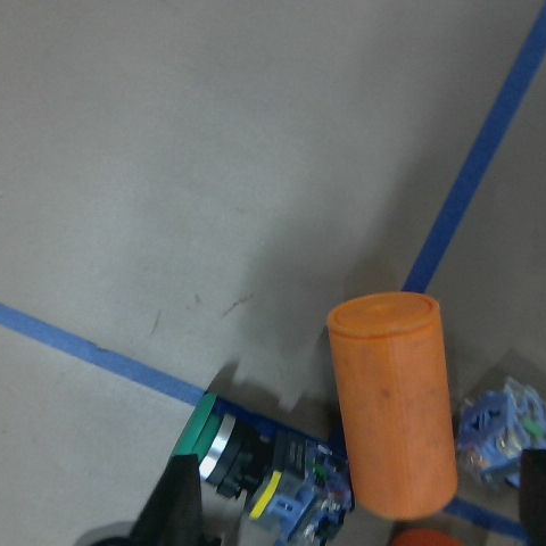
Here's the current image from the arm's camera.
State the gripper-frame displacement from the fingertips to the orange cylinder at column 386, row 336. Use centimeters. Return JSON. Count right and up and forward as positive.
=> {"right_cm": 1.4, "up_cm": 3.0, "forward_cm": 4.1}
